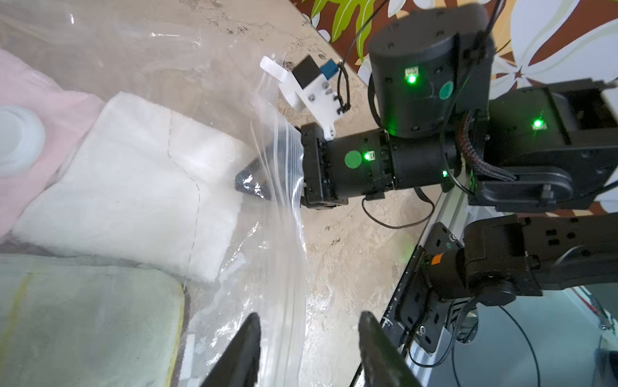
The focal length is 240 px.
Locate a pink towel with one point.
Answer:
(10, 101)

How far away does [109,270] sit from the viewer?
20.7 cm

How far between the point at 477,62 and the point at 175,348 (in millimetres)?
301

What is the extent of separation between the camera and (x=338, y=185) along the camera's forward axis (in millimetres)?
219

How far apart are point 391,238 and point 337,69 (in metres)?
0.262

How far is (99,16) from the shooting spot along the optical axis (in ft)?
1.083

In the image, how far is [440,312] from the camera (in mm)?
363

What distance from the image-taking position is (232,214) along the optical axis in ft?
0.924

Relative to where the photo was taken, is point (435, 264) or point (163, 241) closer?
point (163, 241)

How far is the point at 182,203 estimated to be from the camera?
256mm

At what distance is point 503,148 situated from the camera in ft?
0.530

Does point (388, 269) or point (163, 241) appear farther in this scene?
point (388, 269)

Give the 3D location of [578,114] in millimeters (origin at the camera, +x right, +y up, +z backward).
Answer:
(178, 49, -154)

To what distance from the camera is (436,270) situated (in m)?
0.360

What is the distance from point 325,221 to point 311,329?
0.132 metres

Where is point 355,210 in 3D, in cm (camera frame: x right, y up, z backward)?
(7.5, -2.6, -38.3)

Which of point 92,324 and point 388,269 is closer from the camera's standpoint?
point 92,324

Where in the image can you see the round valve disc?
(6, 138)

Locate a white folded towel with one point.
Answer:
[129, 187]

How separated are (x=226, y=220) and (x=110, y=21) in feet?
1.033
